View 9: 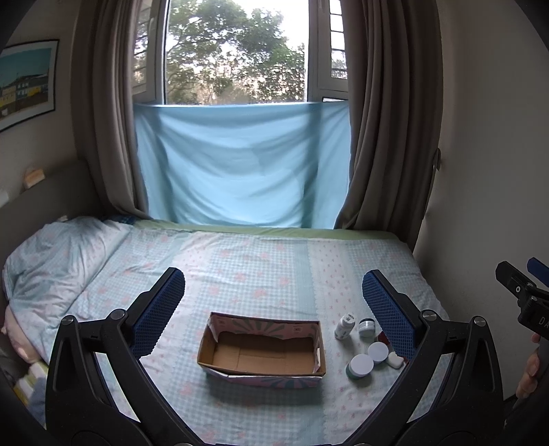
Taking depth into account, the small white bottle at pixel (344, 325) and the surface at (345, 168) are 86 centimetres apart.
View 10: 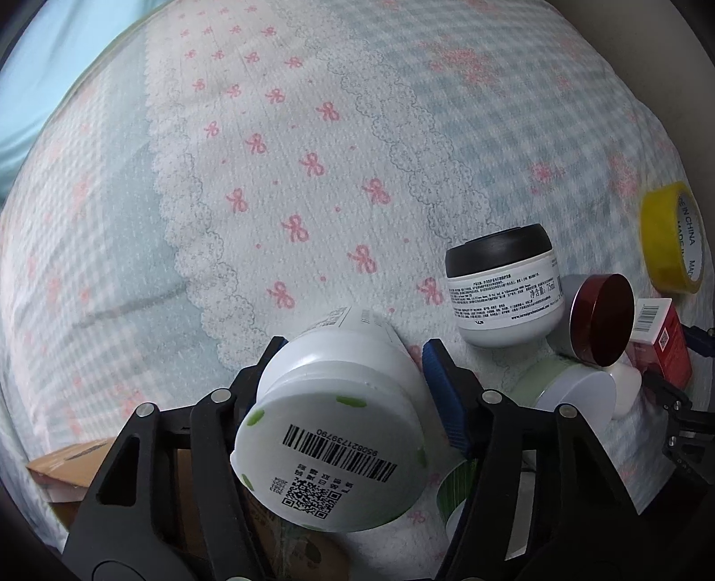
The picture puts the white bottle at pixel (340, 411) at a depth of 6 centimetres.
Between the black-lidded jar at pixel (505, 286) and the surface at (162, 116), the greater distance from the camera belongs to the surface at (162, 116).
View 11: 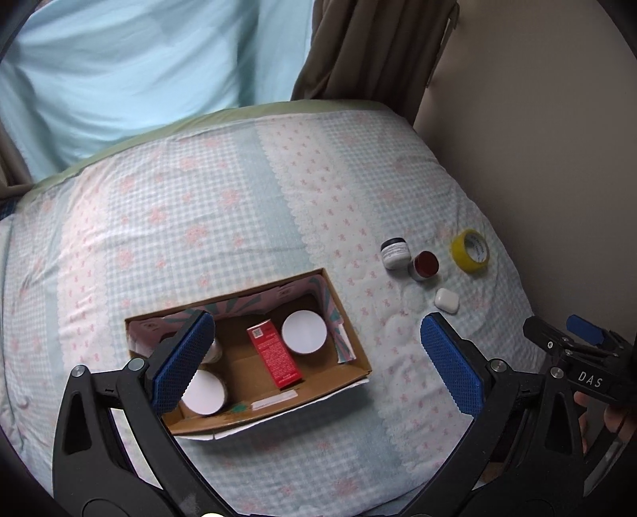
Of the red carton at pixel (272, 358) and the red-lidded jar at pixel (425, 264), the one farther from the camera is the red-lidded jar.
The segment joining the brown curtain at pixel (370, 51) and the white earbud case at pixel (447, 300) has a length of 78 centimetres.
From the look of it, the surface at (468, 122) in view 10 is 14 centimetres from the camera.
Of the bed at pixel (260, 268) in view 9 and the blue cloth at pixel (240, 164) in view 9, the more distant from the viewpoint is the blue cloth.
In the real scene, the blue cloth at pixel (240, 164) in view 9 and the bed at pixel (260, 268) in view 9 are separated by 60 centimetres, point to point.
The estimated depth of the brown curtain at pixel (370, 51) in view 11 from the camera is 62 centimetres.
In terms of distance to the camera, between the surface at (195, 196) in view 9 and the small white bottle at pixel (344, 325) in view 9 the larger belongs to the surface at (195, 196) in view 9.
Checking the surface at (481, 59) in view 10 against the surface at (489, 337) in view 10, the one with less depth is the surface at (489, 337) in view 10.
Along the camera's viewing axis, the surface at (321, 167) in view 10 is 15 centimetres out.
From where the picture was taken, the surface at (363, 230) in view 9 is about 108 centimetres away.
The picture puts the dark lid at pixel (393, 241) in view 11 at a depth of 45 centimetres.
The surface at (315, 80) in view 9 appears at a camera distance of 94 centimetres.
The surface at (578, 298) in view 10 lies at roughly 11 centimetres from the camera.
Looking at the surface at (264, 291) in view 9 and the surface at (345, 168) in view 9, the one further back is the surface at (345, 168) in view 9.
